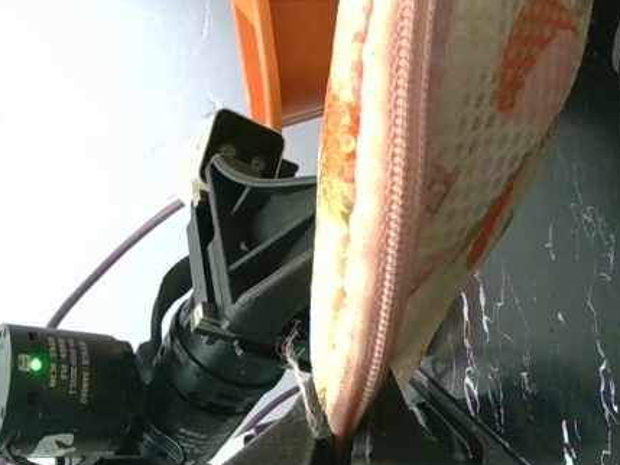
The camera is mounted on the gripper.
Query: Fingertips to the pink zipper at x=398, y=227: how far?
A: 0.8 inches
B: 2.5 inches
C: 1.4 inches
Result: B
